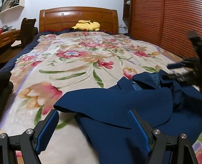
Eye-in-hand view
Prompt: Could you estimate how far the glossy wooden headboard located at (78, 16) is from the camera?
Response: 1.420 m

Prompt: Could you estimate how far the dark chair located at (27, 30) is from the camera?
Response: 0.847 m

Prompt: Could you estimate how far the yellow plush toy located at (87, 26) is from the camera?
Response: 1.366 m

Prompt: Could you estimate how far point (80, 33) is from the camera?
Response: 1.289 m

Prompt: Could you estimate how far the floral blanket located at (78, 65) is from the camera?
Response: 0.456 m

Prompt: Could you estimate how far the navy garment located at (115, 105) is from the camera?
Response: 0.195 m

